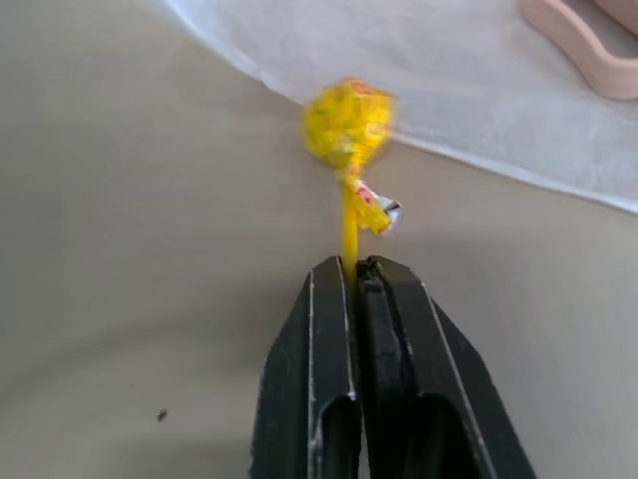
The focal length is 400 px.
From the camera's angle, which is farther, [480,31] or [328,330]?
[480,31]

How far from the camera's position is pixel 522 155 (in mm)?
120

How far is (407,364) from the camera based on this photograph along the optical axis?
6.0 cm

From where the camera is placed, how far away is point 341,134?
10.5 centimetres

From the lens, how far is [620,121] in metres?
0.12

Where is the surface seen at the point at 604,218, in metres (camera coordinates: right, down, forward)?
(0.083, -0.006, 0.110)

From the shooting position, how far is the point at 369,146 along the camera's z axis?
0.350ft

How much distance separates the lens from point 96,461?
3.21 inches

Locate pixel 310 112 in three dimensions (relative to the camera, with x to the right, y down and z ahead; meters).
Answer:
(-0.001, -0.036, 0.112)

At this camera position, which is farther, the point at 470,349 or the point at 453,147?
the point at 453,147

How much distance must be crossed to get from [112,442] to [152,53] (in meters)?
0.12

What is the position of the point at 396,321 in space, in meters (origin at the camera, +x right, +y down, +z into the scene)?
(0.014, 0.014, 0.067)

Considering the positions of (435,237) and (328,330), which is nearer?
(328,330)

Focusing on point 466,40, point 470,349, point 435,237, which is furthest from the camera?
point 466,40

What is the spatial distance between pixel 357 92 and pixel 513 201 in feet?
0.18

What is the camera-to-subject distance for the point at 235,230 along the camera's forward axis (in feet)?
0.36

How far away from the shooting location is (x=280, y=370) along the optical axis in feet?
0.20

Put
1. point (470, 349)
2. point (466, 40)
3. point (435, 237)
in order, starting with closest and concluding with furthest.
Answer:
point (470, 349) → point (435, 237) → point (466, 40)

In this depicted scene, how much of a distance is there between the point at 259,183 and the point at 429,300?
0.06 meters

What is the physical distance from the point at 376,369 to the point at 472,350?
0.02 meters

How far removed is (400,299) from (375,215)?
33 millimetres

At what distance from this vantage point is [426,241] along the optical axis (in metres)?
0.10

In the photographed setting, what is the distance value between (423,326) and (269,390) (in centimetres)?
2.7
